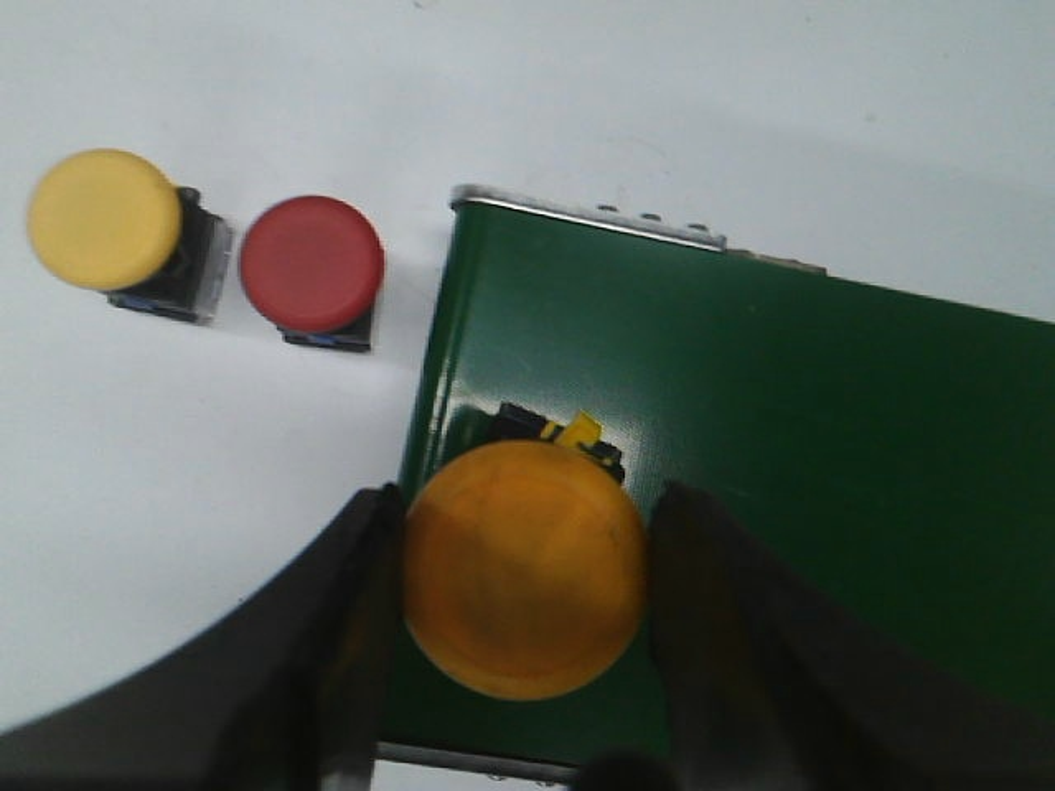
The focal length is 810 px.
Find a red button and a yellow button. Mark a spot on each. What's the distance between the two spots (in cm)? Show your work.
Red button: at (314, 256), depth ≈ 22.1 cm
Yellow button: at (104, 206), depth ≈ 21.6 cm
Offset across the image ≈ 5.5 cm
Depth offset = 22.1 − 21.6 = 0.5 cm
Distance = √(offset across the image² + depth offset²) = √(5.5² + 0.5²) = 5.5 cm
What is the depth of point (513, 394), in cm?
22.9
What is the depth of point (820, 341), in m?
0.24
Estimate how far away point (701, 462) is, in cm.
23.4
